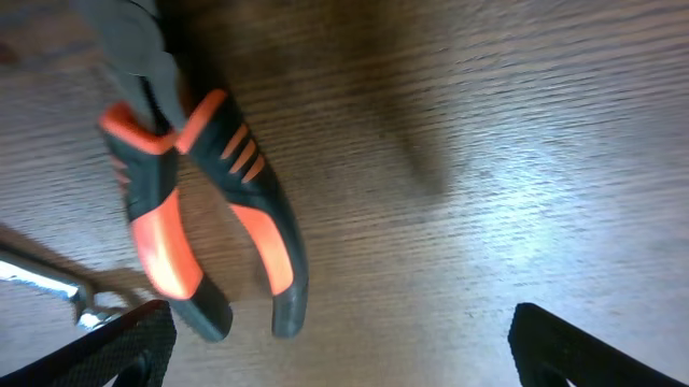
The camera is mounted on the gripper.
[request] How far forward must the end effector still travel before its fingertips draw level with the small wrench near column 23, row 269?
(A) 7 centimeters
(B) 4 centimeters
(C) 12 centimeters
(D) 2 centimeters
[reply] B
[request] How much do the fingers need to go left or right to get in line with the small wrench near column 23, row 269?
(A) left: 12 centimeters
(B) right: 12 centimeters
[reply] A
